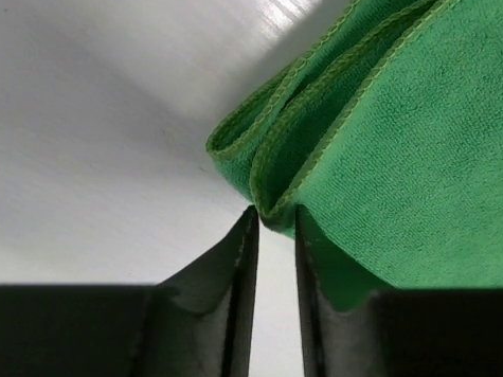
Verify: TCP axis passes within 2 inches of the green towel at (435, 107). no
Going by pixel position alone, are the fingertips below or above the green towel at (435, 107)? In the frame, the fingertips are below the green towel at (435, 107).
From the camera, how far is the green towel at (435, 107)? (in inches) Somewhere near 5.9 inches.
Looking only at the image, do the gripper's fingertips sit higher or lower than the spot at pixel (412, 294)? The gripper's fingertips are higher in the image.
